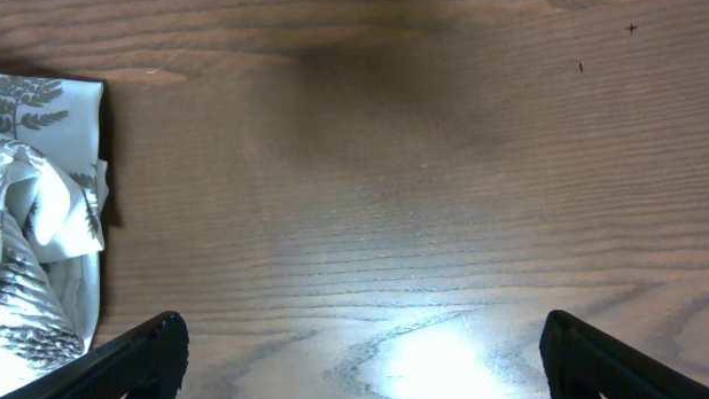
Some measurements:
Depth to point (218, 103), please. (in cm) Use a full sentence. Measured from the camera, point (218, 103) is 25.2 cm away.
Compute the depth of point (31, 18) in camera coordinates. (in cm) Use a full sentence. From the lens, point (31, 18) is about 25.8 cm away.
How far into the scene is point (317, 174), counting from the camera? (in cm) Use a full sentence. Measured from the camera, point (317, 174) is 25.0 cm away.
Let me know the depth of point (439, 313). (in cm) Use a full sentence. The camera depth at point (439, 313) is 24.8 cm.
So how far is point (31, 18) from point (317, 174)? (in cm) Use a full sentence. The 3D distance between point (31, 18) and point (317, 174) comes to 22.8 cm.
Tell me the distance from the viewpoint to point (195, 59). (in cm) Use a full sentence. Along the camera's viewing axis, point (195, 59) is 25.2 cm out.
